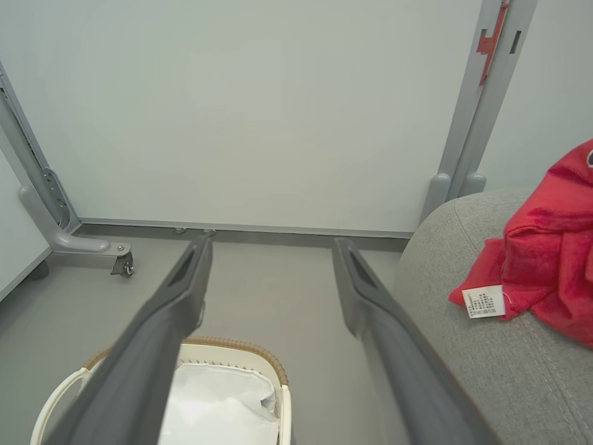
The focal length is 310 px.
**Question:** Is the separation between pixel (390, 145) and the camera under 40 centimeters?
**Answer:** no

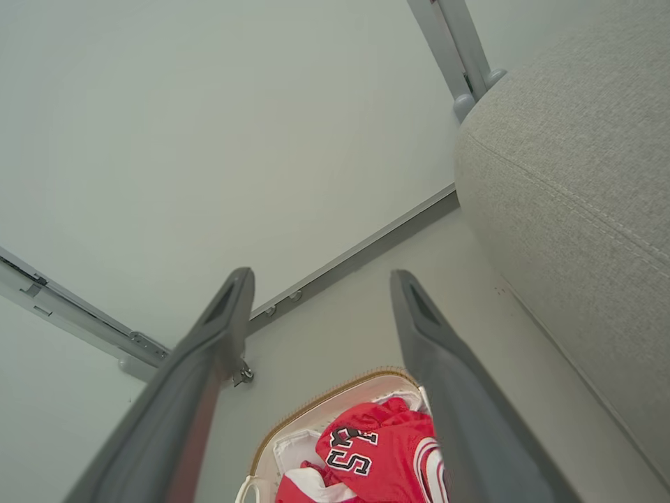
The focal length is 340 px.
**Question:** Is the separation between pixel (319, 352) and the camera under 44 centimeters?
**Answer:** no

